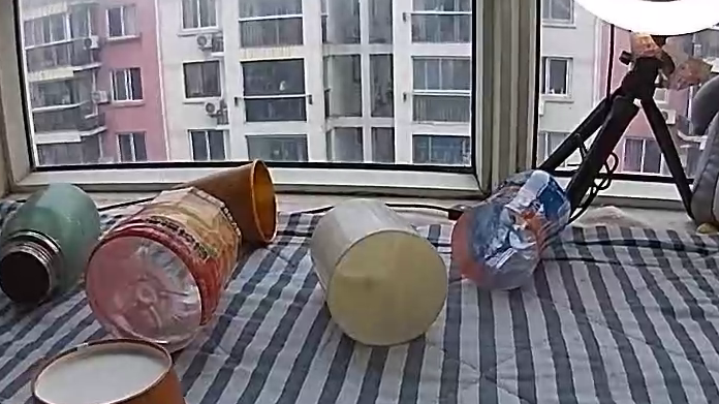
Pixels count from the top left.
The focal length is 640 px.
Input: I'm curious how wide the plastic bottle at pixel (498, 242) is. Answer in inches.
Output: ~2.3 in
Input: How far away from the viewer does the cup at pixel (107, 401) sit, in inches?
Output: ~7.1 in
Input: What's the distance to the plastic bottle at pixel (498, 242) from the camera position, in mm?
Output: ~446 mm
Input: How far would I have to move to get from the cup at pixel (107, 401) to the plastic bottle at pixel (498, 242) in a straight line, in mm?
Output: ~315 mm
